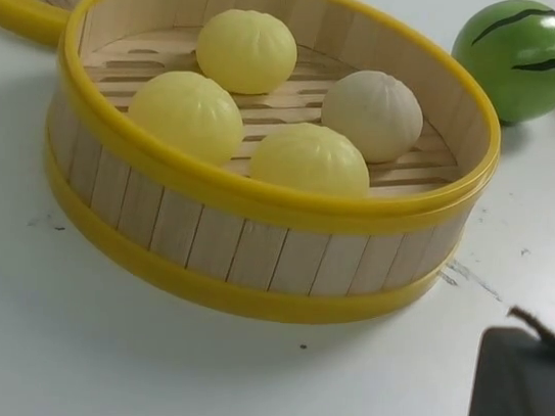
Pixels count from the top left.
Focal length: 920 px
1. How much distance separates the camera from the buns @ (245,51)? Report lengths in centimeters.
About 48 centimeters.
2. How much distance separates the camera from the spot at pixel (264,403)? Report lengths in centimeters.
About 37 centimeters.
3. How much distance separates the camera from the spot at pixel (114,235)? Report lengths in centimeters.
About 40 centimeters.
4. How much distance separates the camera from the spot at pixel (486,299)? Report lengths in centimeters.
About 45 centimeters.
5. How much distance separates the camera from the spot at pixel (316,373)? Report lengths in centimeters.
About 39 centimeters.
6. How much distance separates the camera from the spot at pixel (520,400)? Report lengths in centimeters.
About 10 centimeters.
